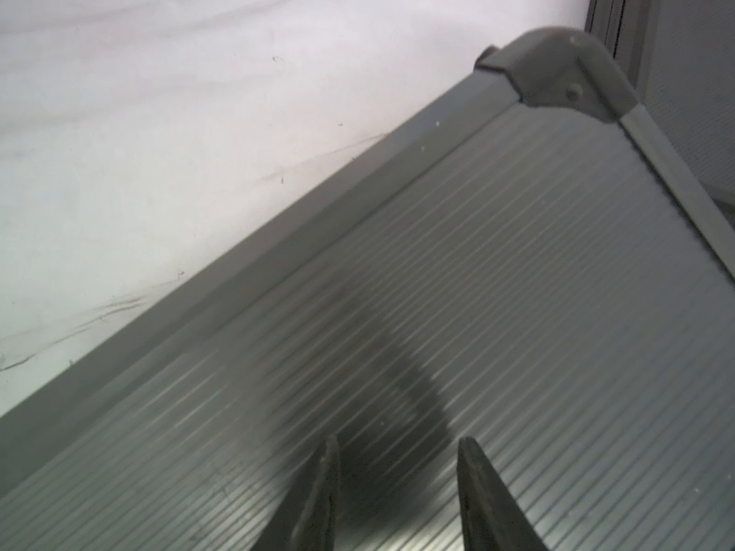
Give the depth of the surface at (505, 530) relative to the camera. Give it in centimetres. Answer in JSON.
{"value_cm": 5.9}

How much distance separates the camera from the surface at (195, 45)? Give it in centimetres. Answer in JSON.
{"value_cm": 20.3}

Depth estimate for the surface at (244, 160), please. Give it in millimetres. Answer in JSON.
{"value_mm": 198}

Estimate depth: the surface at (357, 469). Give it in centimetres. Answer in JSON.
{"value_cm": 10.7}

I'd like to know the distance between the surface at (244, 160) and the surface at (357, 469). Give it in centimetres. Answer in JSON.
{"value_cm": 17.6}

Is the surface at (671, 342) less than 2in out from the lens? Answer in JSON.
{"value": false}

